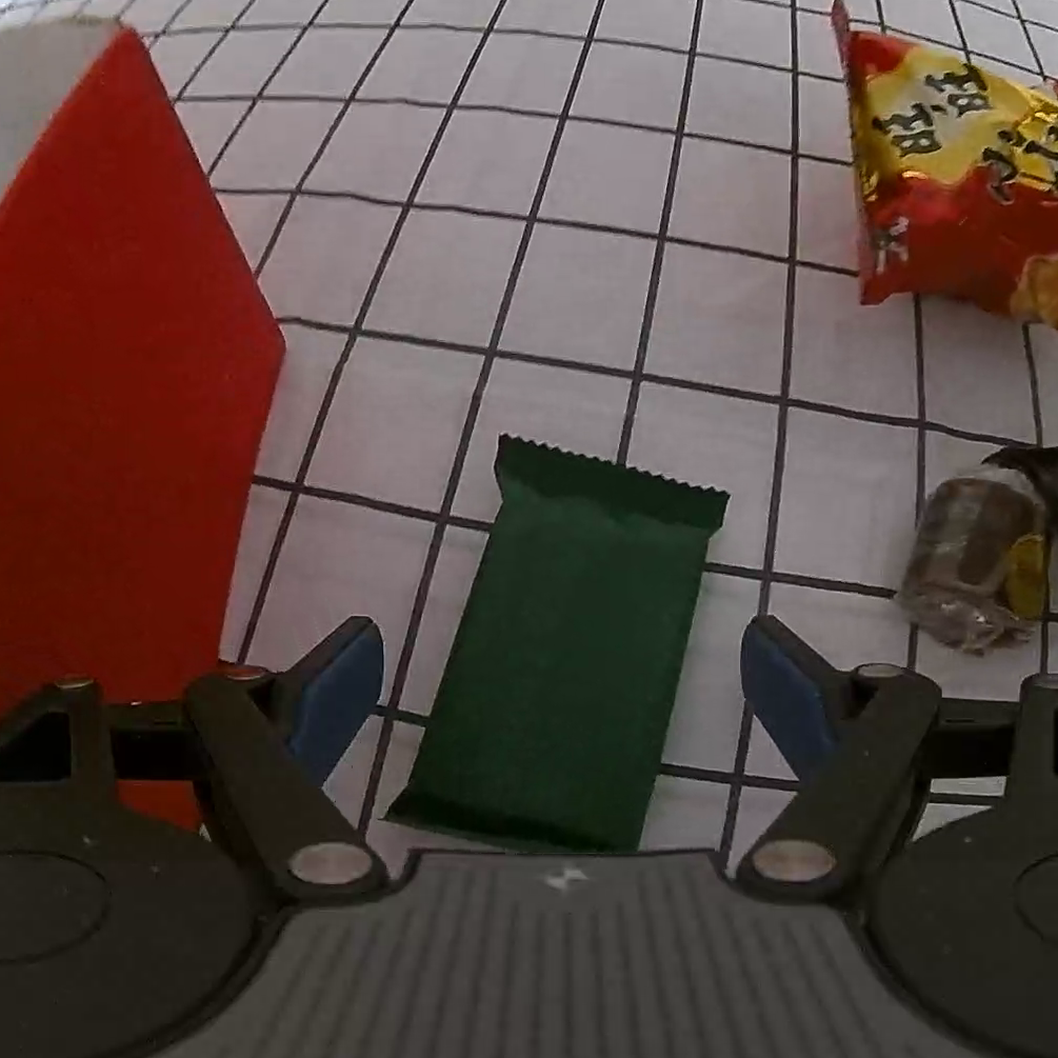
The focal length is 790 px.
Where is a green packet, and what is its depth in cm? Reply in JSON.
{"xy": [551, 717], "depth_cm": 15.5}
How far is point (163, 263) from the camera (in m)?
0.136
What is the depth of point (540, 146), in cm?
23.8
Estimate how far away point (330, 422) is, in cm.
19.5
